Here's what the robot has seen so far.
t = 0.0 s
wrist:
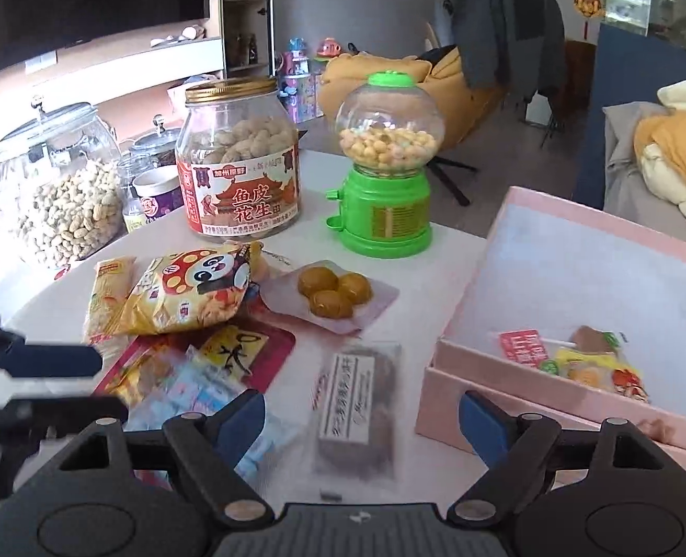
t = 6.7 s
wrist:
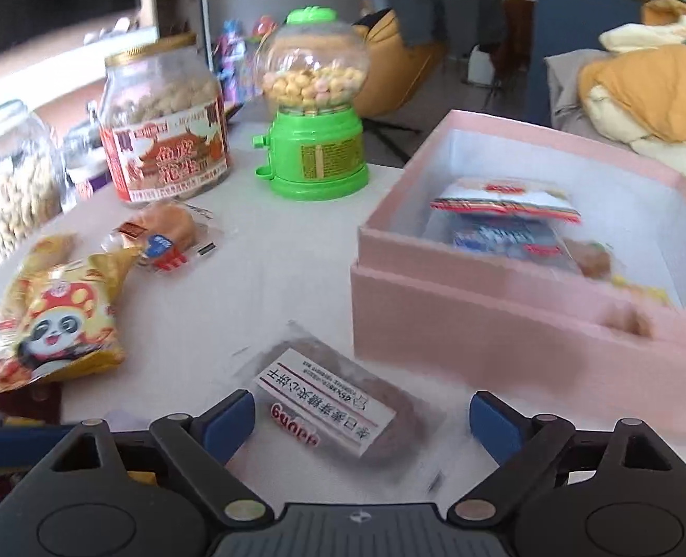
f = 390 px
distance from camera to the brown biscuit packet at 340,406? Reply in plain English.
Maybe 15.6 centimetres.
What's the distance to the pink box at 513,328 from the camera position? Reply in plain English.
Around 13.6 centimetres.
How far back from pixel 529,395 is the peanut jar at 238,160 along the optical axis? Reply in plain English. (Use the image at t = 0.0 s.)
The peanut jar at 238,160 sits 18.3 centimetres further back.
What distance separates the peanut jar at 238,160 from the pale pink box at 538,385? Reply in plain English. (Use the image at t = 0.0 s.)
That's roughly 28.0 centimetres.
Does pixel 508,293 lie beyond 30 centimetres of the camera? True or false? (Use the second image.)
false
